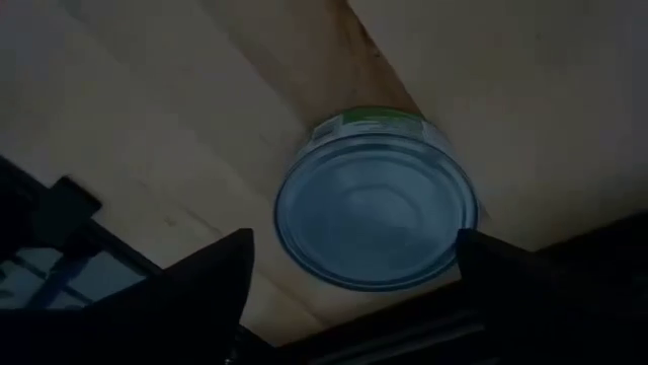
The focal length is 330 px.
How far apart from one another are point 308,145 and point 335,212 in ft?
0.10

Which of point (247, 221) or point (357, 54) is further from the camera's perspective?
point (247, 221)

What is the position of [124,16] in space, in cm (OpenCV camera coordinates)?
(-8.0, -6.7, 13.0)

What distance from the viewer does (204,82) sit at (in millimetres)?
141

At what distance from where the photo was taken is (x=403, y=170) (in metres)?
0.12

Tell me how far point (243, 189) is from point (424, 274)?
99 millimetres

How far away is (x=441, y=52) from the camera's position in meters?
0.12

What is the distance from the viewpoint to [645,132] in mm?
131

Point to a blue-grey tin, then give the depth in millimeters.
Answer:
(377, 211), 127 millimeters

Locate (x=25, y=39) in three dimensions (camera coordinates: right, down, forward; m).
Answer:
(-0.128, -0.062, 0.140)

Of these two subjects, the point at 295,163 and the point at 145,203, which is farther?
the point at 145,203

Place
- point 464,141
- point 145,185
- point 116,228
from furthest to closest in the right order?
point 116,228 > point 145,185 > point 464,141

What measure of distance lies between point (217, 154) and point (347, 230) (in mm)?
77

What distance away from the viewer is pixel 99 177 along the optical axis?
180 millimetres

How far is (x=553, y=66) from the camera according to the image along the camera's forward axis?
0.12 meters

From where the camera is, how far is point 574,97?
0.13 m

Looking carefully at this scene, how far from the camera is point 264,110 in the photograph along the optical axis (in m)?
0.15

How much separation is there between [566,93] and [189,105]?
0.16 m
